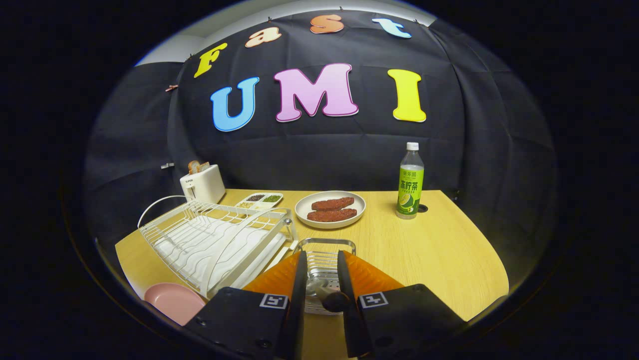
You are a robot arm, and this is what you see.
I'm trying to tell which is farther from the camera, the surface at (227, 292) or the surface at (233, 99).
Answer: The surface at (233, 99)
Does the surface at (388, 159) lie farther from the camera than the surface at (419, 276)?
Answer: Yes
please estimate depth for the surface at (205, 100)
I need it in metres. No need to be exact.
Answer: 0.64 m
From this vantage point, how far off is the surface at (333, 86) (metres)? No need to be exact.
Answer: 0.56 m
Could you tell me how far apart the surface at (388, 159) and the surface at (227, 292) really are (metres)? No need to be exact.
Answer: 0.69 m
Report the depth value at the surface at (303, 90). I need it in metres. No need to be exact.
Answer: 0.58 m
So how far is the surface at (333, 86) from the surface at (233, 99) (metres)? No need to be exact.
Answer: 0.51 m
